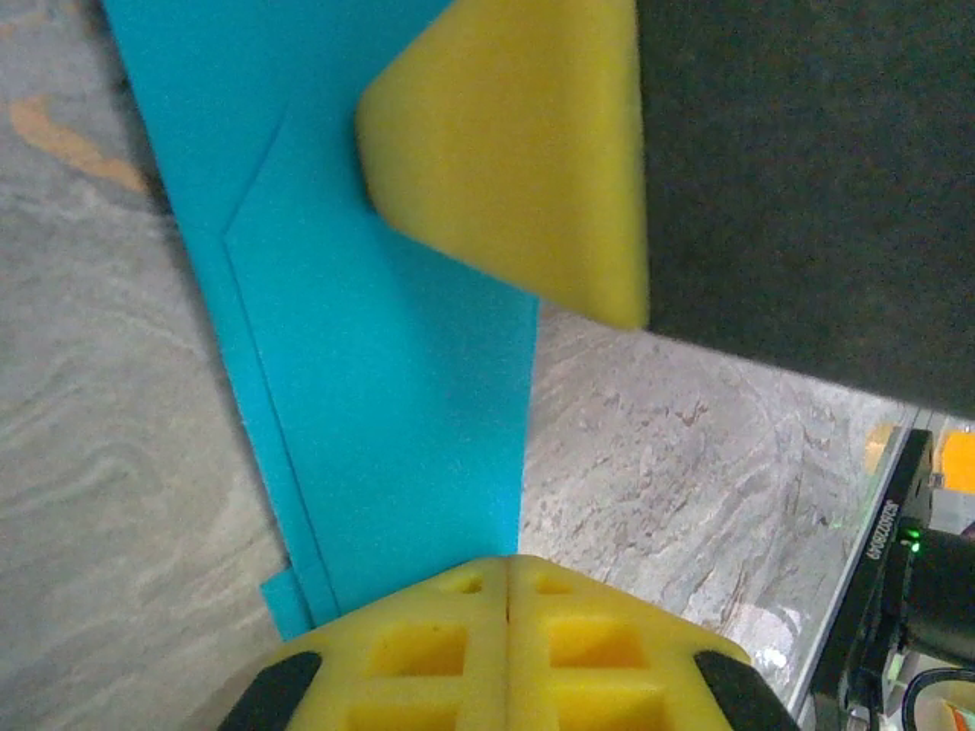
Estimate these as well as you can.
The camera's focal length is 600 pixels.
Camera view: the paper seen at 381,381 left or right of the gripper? left
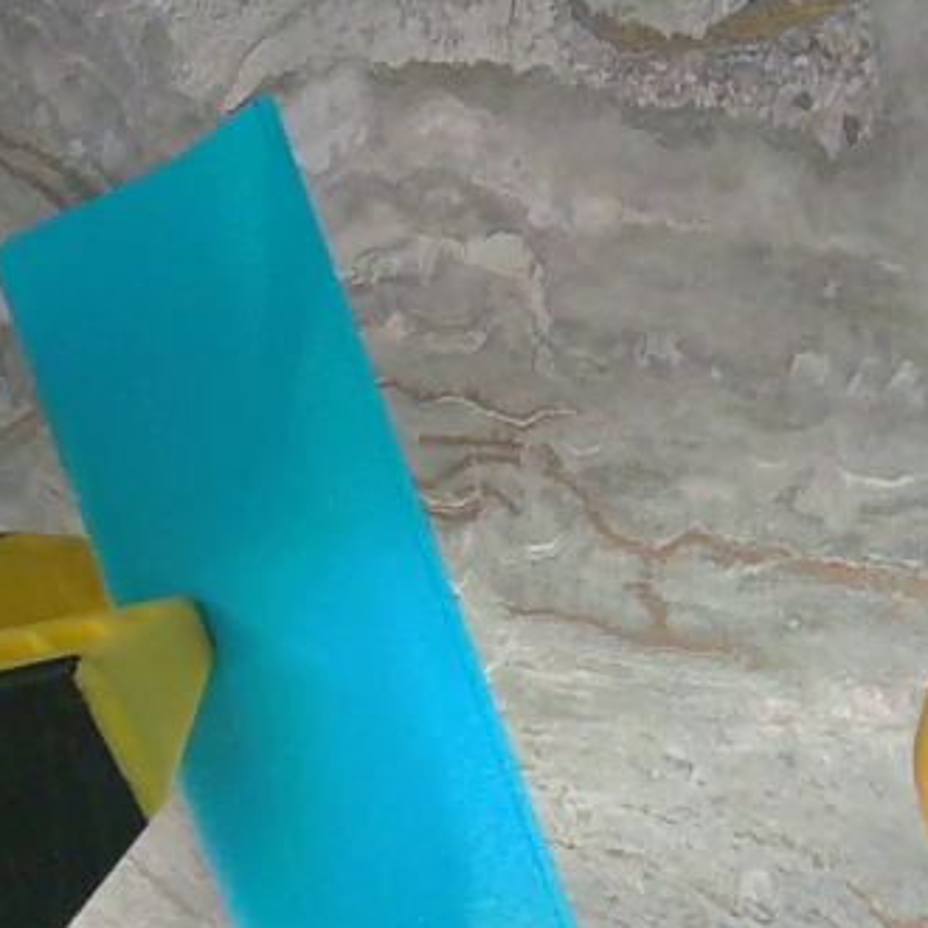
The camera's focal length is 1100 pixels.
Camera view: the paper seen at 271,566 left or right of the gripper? left
